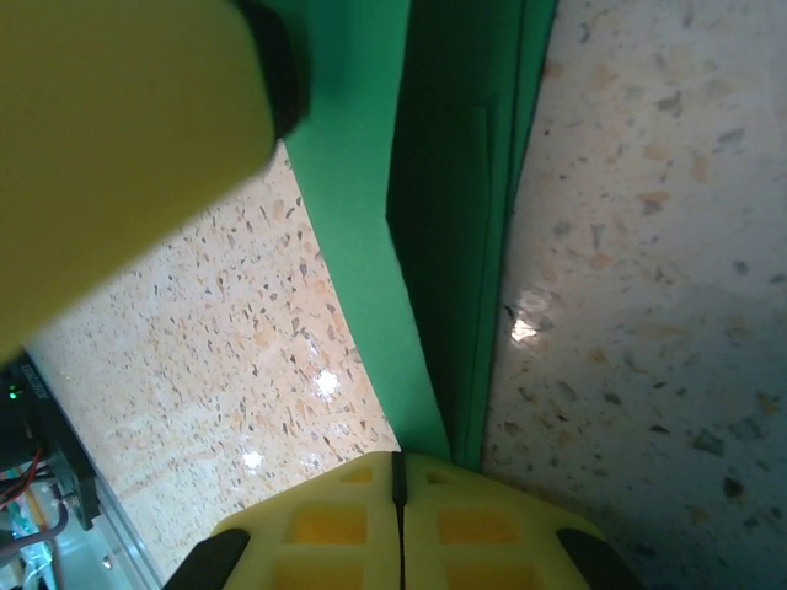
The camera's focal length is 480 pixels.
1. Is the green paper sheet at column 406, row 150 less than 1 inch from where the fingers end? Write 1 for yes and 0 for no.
0
